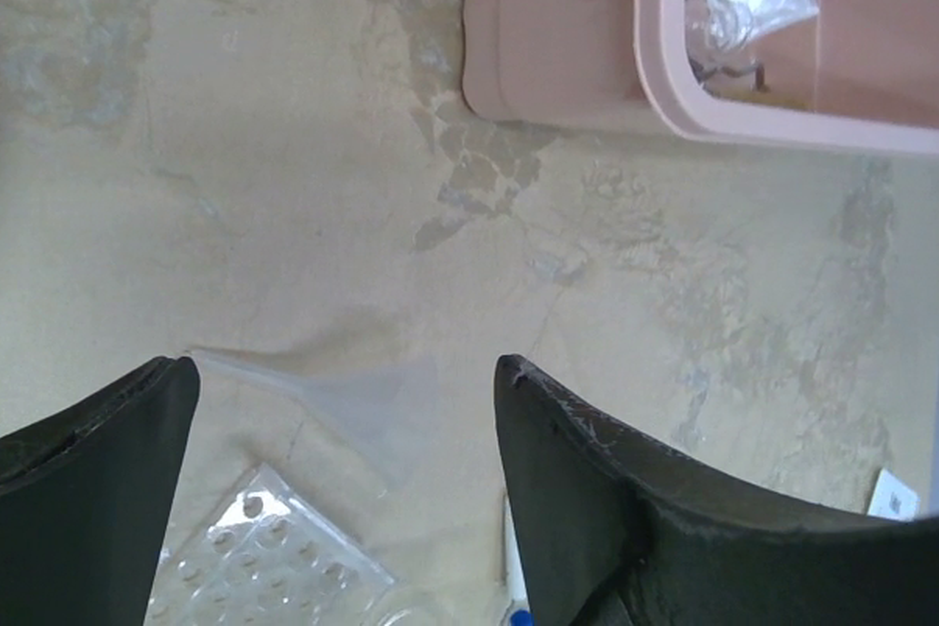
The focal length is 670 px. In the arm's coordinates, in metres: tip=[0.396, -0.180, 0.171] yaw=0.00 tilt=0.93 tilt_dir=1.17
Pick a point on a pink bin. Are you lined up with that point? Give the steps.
Pink bin: at (900, 69)
Where the gripper would land if lowered vertically: (185, 315)
Gap right in the picture: about 0.387 m
Gap up in the picture: about 0.136 m
Picture right, in the arm's axes = (cos(yaw), sin(yaw)) = (cos(0.00), sin(0.00)) = (1.000, 0.000)
Picture up, in the arm's axes = (-sin(yaw), cos(yaw)) = (0.000, 1.000)
Move = gap right * picture right + gap up * picture up = 0.387 * (1.000, 0.000) + 0.136 * (0.000, 1.000) = (0.387, 0.136) m
Goal = tip + move = (0.396, -0.180) + (0.387, 0.136) = (0.783, -0.044) m
Length of the move = sqrt(0.387^2 + 0.136^2) = 0.410 m
Lined up (within 0.02 m)? 0.410 >= 0.02, so no
